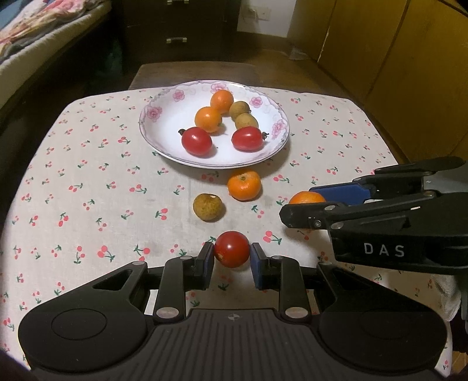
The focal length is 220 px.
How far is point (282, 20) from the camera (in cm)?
106.4
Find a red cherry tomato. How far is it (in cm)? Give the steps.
Pixel: (231, 245)
Endpoints: (231, 231), (231, 267)
Size in the image = 267 − 231 = 36 px
Real size ≈ 2.6 cm
Depth = focal length × real size ÷ size in the image = 220 × 2.6 ÷ 36 = 15.9 cm
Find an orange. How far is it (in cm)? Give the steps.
Pixel: (244, 184)
Endpoints: (228, 189), (260, 180)
Size in the image = √((260 − 228)² + (189 − 180)²) = 33 px
Real size ≈ 3.4 cm
Depth = focal length × real size ÷ size in the image = 220 × 3.4 ÷ 33 = 22.7 cm
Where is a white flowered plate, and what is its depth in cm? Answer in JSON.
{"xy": [173, 109], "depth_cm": 28.2}
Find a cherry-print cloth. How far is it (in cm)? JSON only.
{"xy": [98, 202], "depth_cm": 19.9}
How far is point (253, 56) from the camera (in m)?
1.117
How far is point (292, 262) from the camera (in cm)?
10.1
